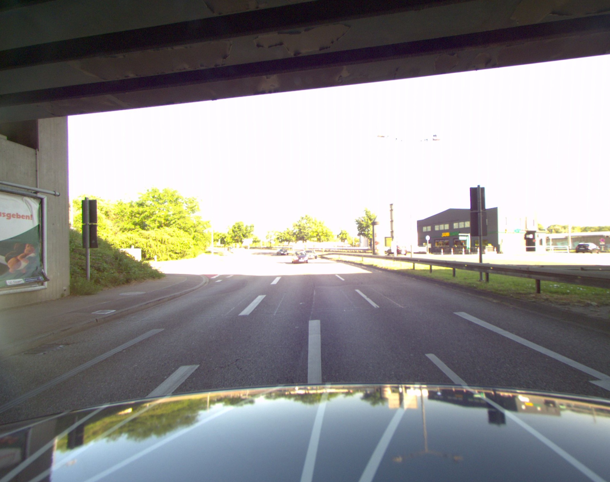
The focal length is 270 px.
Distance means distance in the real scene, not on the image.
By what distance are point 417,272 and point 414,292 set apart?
5235 mm

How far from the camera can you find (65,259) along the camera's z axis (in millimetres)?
9223

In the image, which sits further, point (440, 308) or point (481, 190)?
point (481, 190)

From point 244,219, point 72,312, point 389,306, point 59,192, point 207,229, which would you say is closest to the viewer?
point 389,306

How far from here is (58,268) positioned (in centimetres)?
900

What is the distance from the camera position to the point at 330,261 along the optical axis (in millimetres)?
31062

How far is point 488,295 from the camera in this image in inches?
276

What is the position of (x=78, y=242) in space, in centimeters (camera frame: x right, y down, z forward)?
(-1011, 10, 1302)

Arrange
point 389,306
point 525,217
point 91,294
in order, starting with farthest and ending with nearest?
1. point 525,217
2. point 91,294
3. point 389,306

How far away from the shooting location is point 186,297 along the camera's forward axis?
10.8m

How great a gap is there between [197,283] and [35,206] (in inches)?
298

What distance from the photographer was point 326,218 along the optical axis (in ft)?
172

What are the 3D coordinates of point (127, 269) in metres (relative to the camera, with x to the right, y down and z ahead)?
(-8.44, 1.41, 13.65)

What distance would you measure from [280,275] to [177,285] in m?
6.24

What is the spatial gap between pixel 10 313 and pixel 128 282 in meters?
4.69

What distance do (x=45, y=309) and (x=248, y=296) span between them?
5.52 m

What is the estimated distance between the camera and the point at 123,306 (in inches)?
331

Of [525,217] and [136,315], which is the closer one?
[136,315]

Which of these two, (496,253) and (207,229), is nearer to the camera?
(496,253)

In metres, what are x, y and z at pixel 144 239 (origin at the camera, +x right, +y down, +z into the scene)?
(-24.51, -0.15, 43.65)

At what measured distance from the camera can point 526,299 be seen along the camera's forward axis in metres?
6.22

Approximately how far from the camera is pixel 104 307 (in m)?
8.30

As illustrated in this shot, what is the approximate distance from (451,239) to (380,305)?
47350 millimetres
